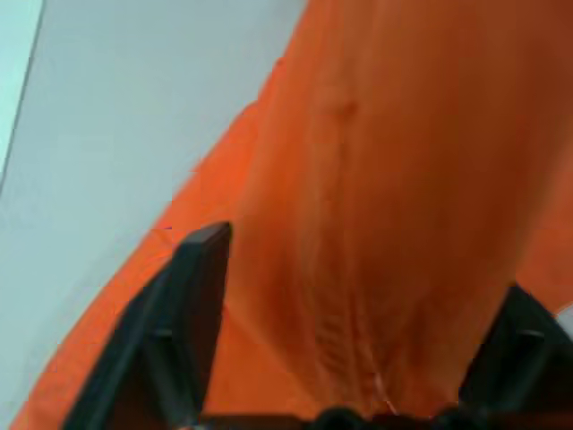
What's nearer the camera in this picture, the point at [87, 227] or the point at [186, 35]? The point at [87, 227].
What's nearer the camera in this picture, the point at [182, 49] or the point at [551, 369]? The point at [551, 369].
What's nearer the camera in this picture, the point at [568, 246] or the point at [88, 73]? The point at [568, 246].
